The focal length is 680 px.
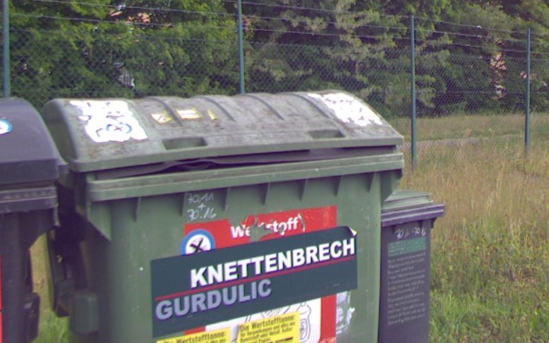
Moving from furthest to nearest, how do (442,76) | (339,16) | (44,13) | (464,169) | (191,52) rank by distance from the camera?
1. (442,76)
2. (339,16)
3. (191,52)
4. (44,13)
5. (464,169)

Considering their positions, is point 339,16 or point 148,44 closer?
point 148,44

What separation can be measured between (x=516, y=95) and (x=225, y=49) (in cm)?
1652

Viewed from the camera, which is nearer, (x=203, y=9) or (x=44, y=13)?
(x=44, y=13)

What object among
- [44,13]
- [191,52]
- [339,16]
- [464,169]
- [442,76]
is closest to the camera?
[464,169]

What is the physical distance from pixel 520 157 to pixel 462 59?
1686cm

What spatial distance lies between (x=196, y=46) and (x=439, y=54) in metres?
10.5

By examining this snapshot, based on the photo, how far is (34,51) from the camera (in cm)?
1862

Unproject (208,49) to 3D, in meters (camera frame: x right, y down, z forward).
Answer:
(-1.95, -3.55, 20.53)

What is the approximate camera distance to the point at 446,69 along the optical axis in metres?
27.2

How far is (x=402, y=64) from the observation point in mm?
25966

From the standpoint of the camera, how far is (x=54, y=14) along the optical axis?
1866 cm

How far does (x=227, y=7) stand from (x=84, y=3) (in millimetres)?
9048

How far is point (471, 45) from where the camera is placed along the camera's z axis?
94.5 ft

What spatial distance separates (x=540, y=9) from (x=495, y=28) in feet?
12.6

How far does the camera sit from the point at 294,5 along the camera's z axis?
2760 cm

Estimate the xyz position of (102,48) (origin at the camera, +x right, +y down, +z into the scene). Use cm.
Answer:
(-488, -340, 1980)

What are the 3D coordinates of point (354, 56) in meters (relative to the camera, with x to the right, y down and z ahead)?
(2.82, -3.83, 23.37)

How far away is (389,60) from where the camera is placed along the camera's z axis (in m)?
26.0

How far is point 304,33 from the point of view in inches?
998

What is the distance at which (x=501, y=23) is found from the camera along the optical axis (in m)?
27.2

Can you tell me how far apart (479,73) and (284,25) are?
9.76 meters

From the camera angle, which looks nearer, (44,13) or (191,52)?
(44,13)
